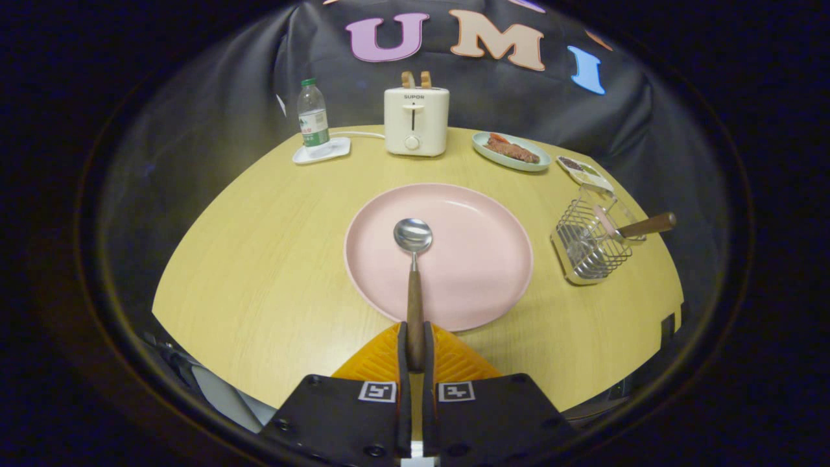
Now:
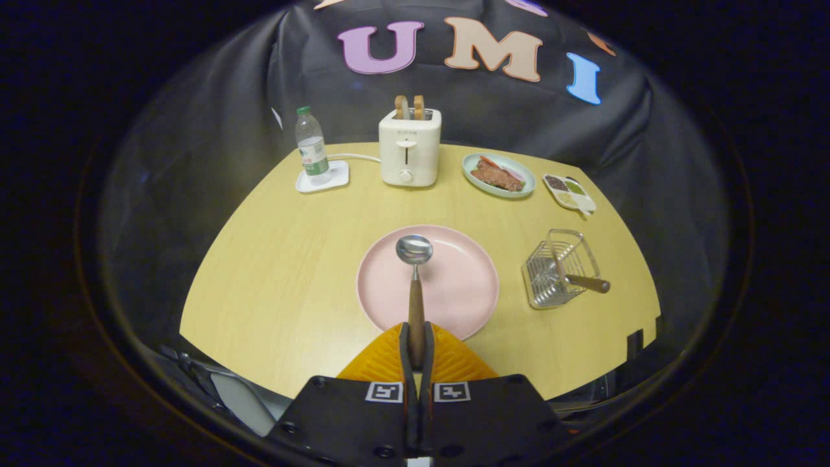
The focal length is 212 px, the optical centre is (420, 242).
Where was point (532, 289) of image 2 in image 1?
[568, 259]
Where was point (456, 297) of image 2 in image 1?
[475, 266]
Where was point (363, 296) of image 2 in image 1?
[353, 262]
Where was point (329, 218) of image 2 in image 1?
[324, 185]
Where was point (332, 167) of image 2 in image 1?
[333, 142]
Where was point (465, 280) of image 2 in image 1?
[486, 247]
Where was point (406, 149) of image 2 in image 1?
[412, 113]
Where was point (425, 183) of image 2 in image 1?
[433, 152]
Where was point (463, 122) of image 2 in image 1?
[471, 108]
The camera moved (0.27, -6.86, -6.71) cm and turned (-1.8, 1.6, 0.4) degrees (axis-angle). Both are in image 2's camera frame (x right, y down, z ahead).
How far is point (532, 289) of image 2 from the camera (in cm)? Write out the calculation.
In image 1: (568, 259)
Lens distortion: too large to triangulate
Estimated depth ≈ 29.2 cm
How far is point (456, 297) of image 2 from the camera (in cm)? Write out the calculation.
In image 1: (475, 266)
Lens distortion: too large to triangulate
Estimated depth ≈ 29.6 cm
